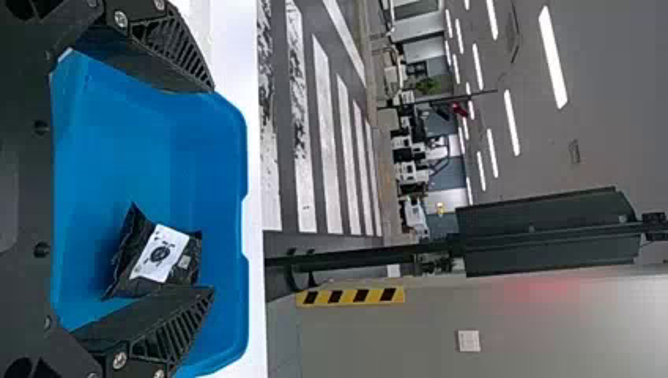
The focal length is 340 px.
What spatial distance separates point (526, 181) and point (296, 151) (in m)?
4.480

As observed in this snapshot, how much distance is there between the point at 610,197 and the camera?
1505mm

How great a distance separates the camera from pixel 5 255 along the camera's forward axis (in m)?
0.082

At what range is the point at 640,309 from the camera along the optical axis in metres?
1.932

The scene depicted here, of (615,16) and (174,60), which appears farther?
(615,16)

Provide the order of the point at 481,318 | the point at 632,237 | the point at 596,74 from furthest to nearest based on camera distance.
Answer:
the point at 596,74
the point at 481,318
the point at 632,237

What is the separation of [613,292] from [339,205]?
265.2 centimetres

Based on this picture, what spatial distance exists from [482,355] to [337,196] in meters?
2.291

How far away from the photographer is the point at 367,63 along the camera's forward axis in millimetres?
7130

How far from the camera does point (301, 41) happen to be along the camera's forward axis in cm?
342.7

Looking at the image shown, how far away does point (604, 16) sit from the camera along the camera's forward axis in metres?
3.048

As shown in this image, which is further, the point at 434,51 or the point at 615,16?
the point at 434,51

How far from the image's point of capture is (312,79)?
3.653m

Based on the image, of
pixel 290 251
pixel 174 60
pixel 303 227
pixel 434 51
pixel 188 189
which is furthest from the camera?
pixel 434 51

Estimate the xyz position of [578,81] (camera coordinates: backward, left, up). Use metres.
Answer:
(-3.637, -2.570, 1.143)

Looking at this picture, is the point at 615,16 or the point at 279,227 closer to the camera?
the point at 279,227

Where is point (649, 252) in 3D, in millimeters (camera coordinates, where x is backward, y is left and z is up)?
(-2714, -2481, -523)

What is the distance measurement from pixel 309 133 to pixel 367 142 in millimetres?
3259

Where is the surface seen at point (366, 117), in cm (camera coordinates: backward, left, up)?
(-665.7, -52.2, 136.4)

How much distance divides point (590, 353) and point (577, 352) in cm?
6.2

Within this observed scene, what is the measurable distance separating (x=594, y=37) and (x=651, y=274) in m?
2.406

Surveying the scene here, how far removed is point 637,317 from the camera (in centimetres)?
193.3

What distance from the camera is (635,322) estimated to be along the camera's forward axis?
6.337 feet
